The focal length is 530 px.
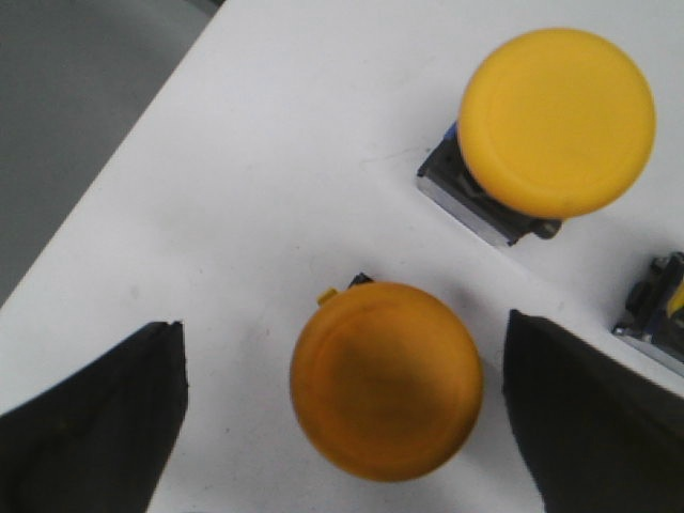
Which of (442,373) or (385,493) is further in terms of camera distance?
(385,493)

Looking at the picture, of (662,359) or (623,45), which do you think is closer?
(662,359)

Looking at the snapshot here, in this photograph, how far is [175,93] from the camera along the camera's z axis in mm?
191

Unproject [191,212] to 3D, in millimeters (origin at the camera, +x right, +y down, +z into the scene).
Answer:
(-54, -8, 187)

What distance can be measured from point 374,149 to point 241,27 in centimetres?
6.6

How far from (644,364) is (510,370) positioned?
0.07m

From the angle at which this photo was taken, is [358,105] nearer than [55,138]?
Yes

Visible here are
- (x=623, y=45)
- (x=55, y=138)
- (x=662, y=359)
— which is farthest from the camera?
(x=55, y=138)

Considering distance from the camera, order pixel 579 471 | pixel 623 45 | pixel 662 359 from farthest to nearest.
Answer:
pixel 623 45 → pixel 662 359 → pixel 579 471

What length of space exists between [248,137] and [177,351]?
0.305 feet

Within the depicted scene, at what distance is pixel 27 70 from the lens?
3.282 feet

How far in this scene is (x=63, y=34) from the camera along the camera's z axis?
3.289 feet

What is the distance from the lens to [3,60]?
100.5 centimetres

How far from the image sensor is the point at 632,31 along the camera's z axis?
185 mm

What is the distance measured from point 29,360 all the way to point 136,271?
0.05 metres

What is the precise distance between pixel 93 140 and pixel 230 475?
939mm

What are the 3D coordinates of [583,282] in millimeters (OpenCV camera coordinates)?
(80, 16, 177)

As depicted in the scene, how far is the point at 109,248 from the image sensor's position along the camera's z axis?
0.19 meters

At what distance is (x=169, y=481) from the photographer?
0.18 meters

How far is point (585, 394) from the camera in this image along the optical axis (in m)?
0.09

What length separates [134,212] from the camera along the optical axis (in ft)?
0.62

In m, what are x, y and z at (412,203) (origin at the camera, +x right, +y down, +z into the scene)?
(0.024, -0.011, 0.183)

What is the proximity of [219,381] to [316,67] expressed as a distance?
0.12 meters
